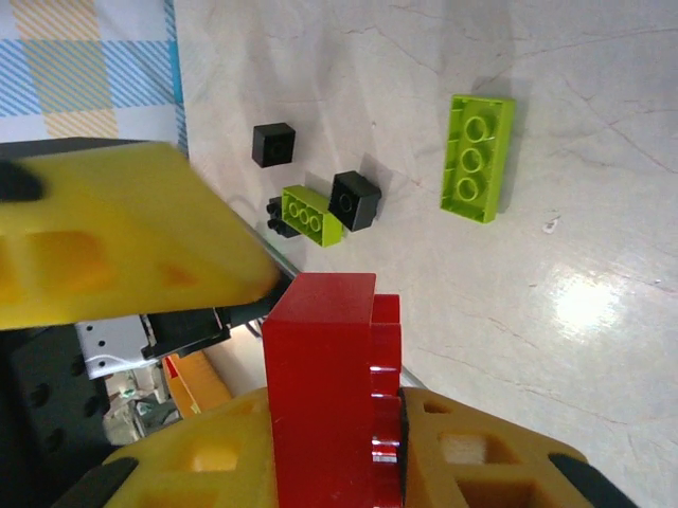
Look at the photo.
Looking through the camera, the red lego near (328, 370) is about 7 cm away.
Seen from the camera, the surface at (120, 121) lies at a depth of 60 cm.
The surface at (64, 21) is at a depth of 50 cm.
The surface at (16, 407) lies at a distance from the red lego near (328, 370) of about 10 cm.
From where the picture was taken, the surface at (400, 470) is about 7 cm away.
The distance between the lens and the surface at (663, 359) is 18 cm.
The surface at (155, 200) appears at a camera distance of 7 cm.
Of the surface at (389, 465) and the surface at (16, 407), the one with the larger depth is the surface at (16, 407).
